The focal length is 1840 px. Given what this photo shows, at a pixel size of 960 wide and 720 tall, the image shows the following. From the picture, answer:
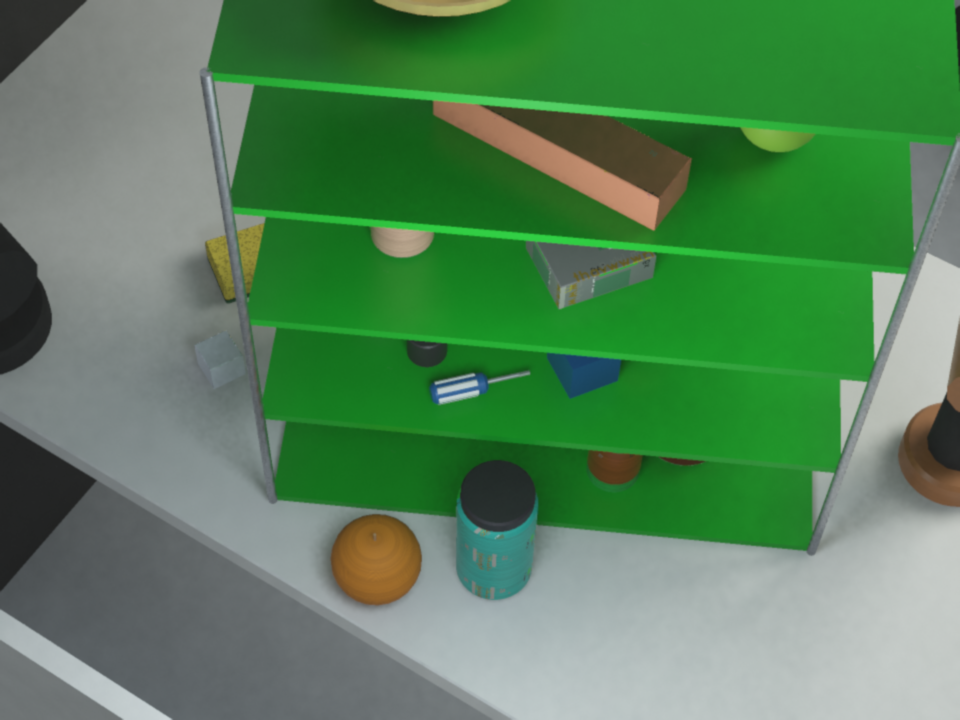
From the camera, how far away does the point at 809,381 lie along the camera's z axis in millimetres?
1654

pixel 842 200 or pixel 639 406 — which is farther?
pixel 639 406

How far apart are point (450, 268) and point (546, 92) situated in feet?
1.019

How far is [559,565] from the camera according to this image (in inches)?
67.83

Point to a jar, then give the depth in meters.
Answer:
(496, 529), 1.586 meters

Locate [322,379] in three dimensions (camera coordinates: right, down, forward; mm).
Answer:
(-141, 17, 1646)

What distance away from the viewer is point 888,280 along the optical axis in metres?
1.911

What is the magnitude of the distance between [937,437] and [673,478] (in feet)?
0.823

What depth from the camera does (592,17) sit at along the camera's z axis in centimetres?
128.7

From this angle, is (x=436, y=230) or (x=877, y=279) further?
(x=877, y=279)

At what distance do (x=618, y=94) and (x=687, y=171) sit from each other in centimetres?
14.1

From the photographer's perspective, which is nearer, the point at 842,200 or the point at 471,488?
the point at 842,200

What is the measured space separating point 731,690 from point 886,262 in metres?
0.480

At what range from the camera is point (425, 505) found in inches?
68.73

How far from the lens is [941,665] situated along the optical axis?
65.92 inches

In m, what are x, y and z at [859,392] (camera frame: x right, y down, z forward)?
(0.378, 0.032, 1.834)

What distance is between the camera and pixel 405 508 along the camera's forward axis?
1.744m

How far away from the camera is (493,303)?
1514 mm
